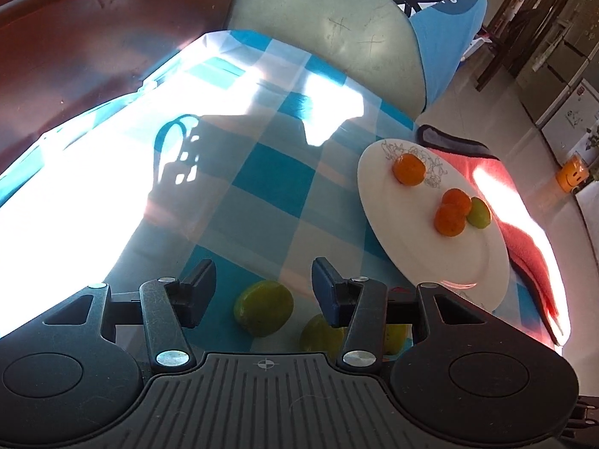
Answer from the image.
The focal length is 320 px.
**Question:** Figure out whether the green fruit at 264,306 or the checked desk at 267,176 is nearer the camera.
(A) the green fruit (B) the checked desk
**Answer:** A

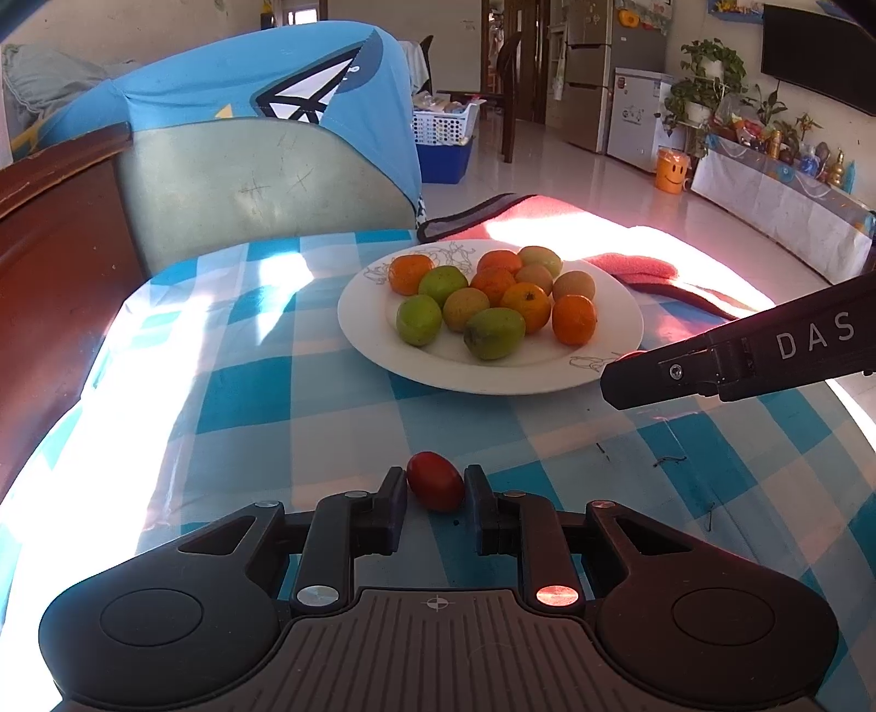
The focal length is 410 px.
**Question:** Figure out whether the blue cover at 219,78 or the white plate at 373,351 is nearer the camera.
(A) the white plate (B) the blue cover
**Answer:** A

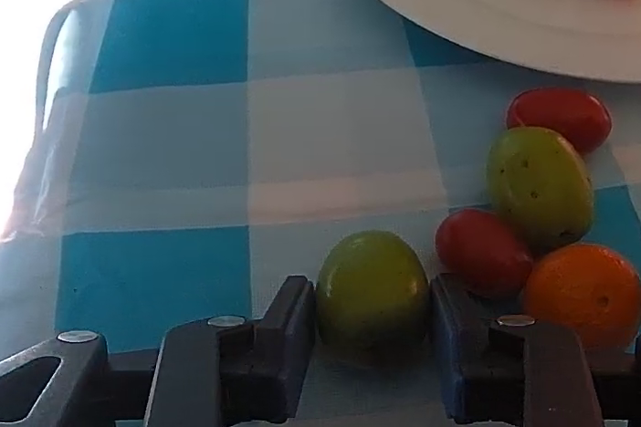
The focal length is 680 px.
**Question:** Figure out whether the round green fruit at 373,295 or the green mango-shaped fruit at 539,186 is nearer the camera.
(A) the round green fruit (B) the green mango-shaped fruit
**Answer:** A

